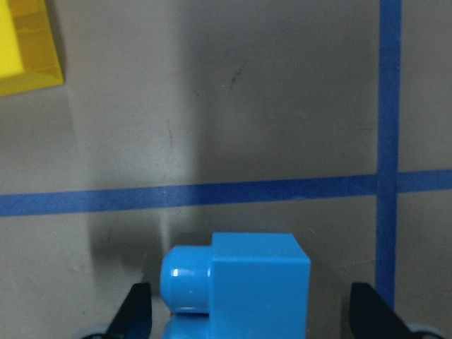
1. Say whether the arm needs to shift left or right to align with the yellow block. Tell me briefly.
From what I can see, left.
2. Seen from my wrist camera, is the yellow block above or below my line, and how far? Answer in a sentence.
Offset is 10.2 centimetres up.
